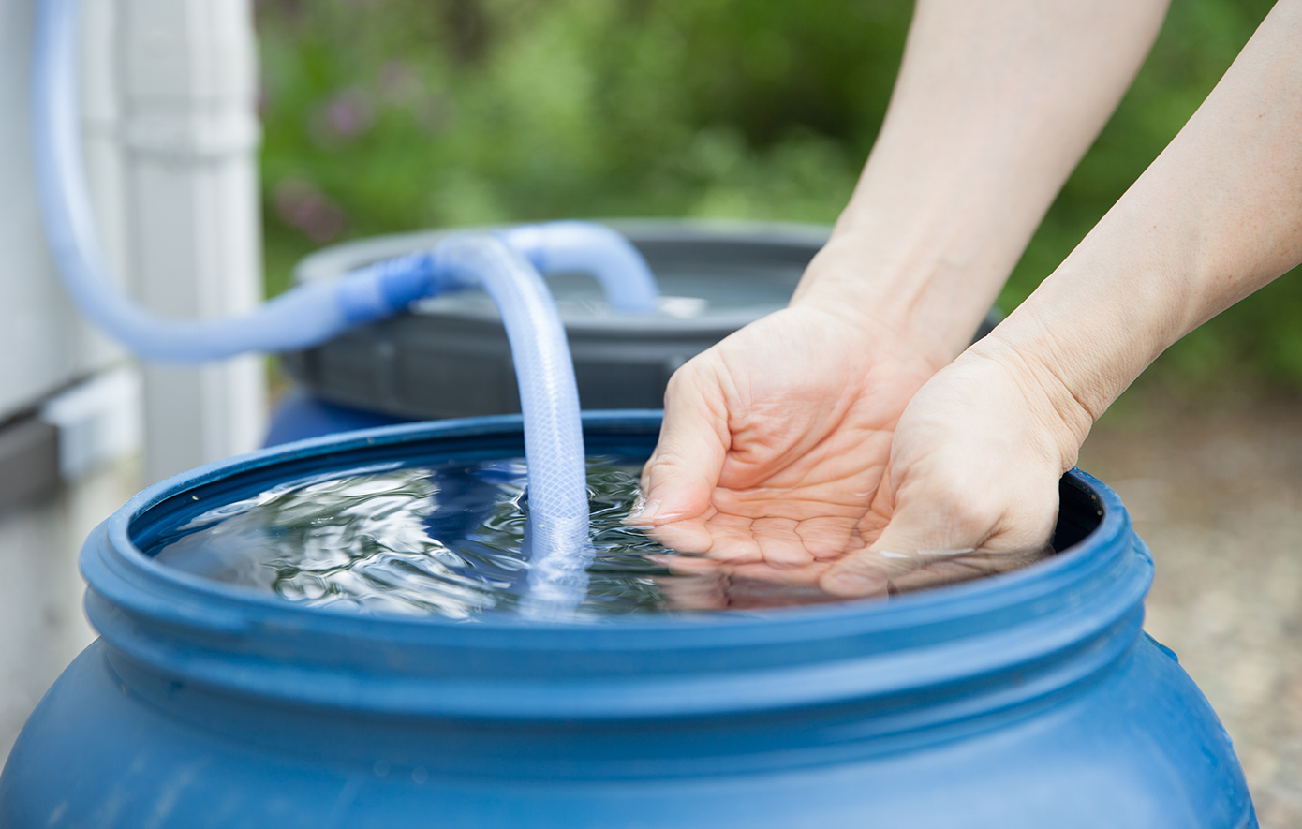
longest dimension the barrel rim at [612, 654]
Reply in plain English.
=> It's about 0.397 m long.
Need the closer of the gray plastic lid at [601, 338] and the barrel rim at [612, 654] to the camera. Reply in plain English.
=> The barrel rim, I think.
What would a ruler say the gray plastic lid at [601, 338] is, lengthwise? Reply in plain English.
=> around 0.465 m
